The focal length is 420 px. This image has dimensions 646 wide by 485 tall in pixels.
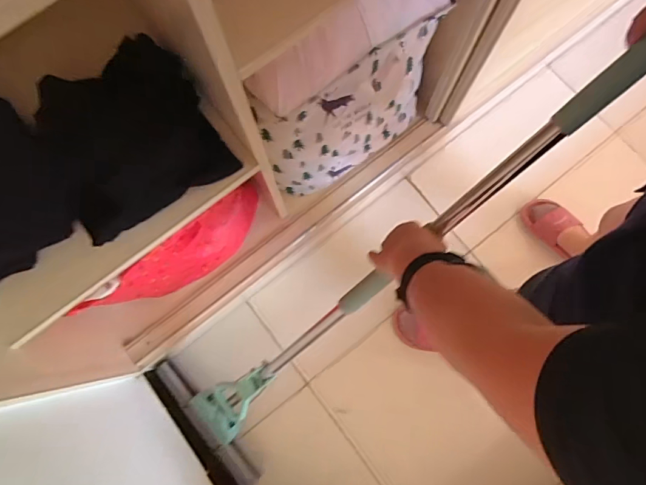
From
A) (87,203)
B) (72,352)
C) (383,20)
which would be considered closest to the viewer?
(87,203)

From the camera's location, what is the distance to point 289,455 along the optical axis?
3.499 ft

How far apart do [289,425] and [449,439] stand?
0.46 m

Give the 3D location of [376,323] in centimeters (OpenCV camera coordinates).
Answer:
(15.8, 24.0, 123.3)

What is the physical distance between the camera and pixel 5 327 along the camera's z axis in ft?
2.13

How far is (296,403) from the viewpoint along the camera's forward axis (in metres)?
1.13

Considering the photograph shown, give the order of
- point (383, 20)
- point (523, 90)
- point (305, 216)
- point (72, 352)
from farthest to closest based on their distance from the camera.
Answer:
point (523, 90)
point (305, 216)
point (72, 352)
point (383, 20)

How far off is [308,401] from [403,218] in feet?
1.89

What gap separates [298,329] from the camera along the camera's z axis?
1.20 metres

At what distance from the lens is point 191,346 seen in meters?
1.11

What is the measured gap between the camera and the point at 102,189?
0.61 meters

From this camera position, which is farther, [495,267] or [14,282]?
[495,267]

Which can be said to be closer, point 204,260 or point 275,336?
point 204,260

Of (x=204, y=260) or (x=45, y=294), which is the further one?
(x=204, y=260)

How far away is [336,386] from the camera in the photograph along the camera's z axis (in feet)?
3.90

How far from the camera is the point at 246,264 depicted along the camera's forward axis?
1.05 meters

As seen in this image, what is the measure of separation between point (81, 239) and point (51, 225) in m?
0.05

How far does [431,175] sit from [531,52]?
0.41 metres

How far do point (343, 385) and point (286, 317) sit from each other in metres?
0.25

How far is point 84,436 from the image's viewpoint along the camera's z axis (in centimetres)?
81.5

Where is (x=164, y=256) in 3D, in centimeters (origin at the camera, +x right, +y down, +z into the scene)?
(-29.3, 2.6, 77.1)

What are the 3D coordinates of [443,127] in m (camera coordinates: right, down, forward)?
(0.310, -0.296, 1.069)

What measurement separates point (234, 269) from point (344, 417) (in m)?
0.52
